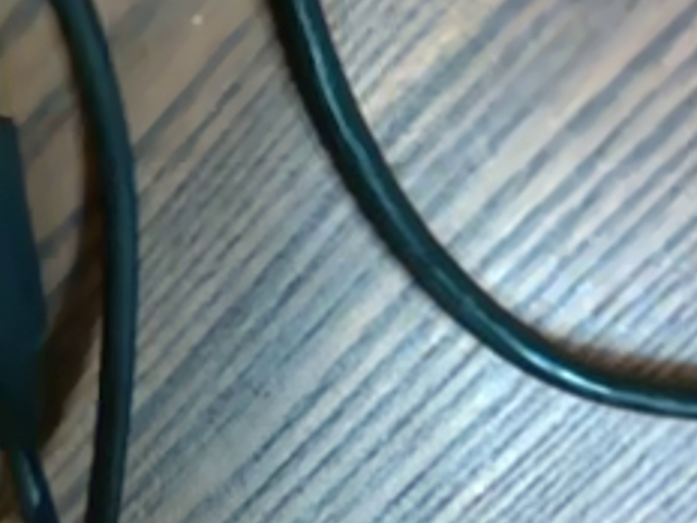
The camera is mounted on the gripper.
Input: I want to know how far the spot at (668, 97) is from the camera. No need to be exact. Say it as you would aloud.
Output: thirteen centimetres
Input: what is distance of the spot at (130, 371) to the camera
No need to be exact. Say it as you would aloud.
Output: twelve centimetres
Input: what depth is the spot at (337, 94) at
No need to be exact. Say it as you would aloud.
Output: eleven centimetres
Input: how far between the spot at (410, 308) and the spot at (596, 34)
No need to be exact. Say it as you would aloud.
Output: four centimetres
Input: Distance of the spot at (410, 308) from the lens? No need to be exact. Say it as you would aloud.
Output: thirteen centimetres
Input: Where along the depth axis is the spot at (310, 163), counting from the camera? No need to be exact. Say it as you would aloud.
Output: twelve centimetres
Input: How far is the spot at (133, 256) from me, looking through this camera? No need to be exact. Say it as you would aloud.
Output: eleven centimetres
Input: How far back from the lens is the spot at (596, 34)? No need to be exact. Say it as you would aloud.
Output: twelve centimetres
